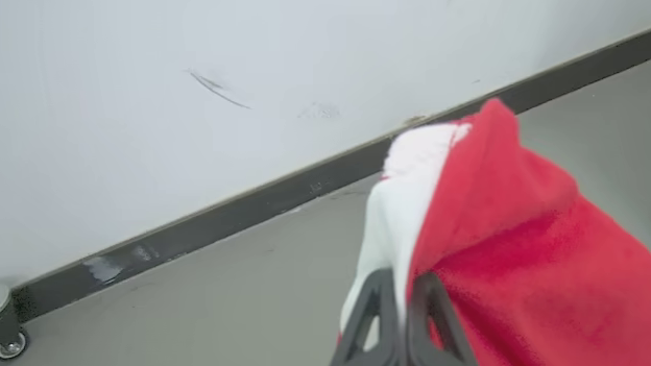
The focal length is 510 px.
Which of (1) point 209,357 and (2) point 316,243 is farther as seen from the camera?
(2) point 316,243

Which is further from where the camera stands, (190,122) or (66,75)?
(190,122)

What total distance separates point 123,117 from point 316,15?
211 millimetres

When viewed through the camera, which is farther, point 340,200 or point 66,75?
point 340,200

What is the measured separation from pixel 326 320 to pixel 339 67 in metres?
0.267

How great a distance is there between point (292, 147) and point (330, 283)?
163 mm

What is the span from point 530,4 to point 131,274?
22.24 inches

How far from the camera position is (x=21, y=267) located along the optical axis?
23.48 inches

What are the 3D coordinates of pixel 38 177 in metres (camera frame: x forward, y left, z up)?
(0.542, 0.277, 0.004)

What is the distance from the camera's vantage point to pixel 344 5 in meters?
0.519

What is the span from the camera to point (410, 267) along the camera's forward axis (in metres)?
0.093

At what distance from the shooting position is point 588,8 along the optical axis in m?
0.598

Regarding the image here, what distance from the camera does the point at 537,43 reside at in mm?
607

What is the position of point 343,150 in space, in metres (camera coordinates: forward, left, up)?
(0.626, -0.023, 0.039)

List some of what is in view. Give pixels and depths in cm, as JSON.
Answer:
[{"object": "caster", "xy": [7, 347], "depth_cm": 58.3}]

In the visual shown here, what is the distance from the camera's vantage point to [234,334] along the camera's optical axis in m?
0.535

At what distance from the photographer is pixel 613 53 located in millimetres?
648

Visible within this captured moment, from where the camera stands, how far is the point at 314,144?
23.95 inches
